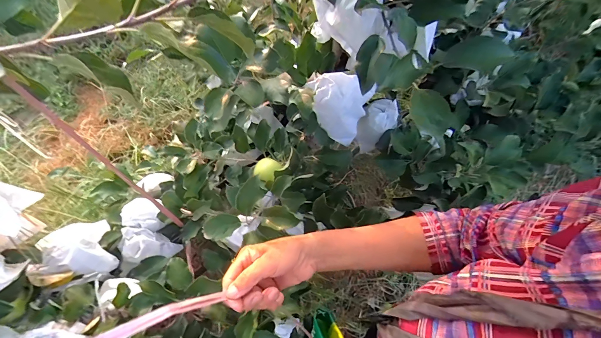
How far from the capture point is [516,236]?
0.29 metres

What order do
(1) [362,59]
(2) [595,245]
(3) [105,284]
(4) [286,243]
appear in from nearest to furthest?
(2) [595,245] → (4) [286,243] → (1) [362,59] → (3) [105,284]

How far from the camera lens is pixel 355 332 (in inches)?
43.54

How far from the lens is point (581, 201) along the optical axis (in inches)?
9.31

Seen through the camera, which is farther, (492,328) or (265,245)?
(265,245)

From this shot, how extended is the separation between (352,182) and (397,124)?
24.91 inches

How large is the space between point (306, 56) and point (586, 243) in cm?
42.0

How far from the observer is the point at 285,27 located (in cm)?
69.2

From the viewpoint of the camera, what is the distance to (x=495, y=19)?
0.59 m

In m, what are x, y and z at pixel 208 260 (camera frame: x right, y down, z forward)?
(-0.201, 0.200, 0.632)

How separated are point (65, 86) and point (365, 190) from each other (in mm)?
1800

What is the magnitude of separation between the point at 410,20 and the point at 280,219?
1.064 ft

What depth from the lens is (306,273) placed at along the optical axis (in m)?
0.38

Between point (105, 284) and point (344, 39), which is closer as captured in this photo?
point (344, 39)

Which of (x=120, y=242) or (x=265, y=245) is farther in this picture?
(x=120, y=242)

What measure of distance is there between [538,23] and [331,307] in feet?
3.55

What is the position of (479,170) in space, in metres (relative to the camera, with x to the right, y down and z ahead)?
(0.310, 0.002, 0.500)

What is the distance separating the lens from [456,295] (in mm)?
261

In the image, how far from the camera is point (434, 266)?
1.282 ft

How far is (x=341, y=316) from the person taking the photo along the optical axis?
44.26 inches

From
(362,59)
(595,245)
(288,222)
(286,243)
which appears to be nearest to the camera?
(595,245)

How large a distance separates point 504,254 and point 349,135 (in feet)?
1.05

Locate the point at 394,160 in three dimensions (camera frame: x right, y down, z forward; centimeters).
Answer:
(19.0, -1.8, 58.5)
